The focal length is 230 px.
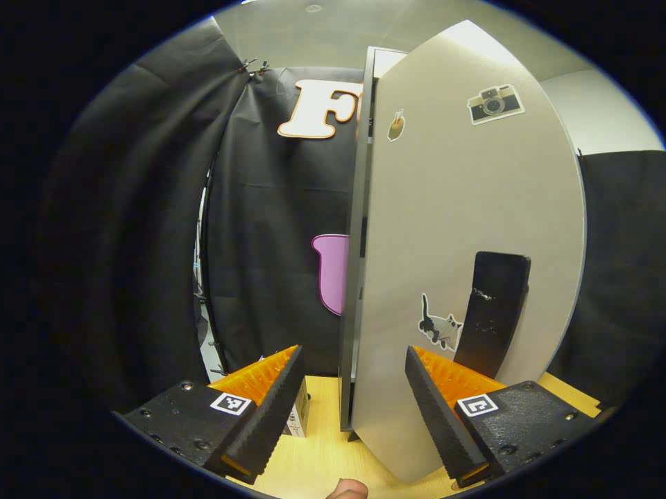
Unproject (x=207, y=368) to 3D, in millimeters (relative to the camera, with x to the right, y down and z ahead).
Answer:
(-475, 478, 601)

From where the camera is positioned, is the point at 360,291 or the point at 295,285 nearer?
the point at 360,291

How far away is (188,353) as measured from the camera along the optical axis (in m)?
0.50

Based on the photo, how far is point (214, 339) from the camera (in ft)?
2.01

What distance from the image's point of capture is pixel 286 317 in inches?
26.50

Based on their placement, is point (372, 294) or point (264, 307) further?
point (264, 307)

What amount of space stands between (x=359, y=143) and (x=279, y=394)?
1.068ft

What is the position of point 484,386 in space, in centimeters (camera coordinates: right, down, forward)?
(7.1, 7.6, 6.9)

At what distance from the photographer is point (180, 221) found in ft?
1.64

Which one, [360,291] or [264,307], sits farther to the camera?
[264,307]

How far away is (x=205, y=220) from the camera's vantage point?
1.914 feet

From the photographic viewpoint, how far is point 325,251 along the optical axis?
65.5cm

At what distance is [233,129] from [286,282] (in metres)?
0.60

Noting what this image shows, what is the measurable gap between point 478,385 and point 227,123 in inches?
33.67

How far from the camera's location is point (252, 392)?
0.08 metres

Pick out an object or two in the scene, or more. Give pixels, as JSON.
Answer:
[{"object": "cat sticker", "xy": [439, 325]}, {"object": "dark upright handle", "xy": [492, 311]}]

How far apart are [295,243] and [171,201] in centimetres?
39.5

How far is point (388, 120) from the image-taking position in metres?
0.24
